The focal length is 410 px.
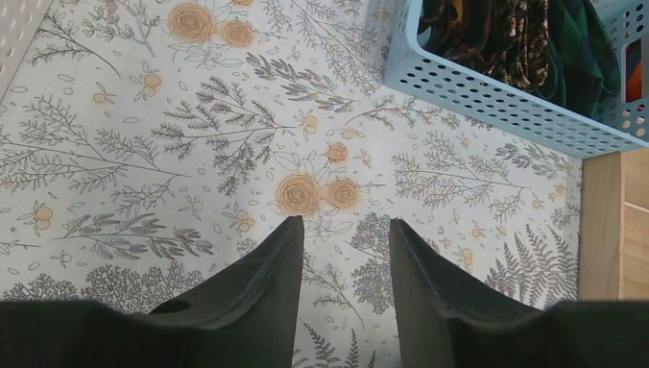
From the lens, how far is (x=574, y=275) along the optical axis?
435 mm

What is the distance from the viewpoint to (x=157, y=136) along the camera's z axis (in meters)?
0.347

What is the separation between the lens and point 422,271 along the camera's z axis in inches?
3.72

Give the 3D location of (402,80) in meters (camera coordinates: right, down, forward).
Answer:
(0.076, -0.101, 0.394)

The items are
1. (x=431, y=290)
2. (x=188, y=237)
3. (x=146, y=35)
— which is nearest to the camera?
(x=431, y=290)

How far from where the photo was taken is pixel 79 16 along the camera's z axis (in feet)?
1.145

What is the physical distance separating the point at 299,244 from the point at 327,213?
243 millimetres

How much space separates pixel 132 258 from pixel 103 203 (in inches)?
1.89

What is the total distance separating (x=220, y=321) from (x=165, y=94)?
0.330 metres

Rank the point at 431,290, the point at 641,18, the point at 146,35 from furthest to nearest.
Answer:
the point at 641,18 → the point at 146,35 → the point at 431,290

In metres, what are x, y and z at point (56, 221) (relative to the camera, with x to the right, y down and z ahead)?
(-0.197, 0.027, 0.317)

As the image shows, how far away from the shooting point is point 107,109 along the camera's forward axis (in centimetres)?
34.1

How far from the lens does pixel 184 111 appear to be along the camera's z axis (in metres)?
0.357

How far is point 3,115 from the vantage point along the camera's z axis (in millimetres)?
321

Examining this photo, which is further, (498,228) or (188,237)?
(498,228)

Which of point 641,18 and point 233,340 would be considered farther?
point 641,18

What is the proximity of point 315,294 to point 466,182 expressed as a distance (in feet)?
0.632

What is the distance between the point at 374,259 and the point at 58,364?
0.355m

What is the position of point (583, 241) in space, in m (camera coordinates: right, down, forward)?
(0.290, 0.065, 0.441)

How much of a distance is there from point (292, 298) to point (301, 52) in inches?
12.65

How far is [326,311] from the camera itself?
0.356 meters

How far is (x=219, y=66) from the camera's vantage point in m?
0.373

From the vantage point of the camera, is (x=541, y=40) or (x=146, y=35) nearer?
(x=146, y=35)
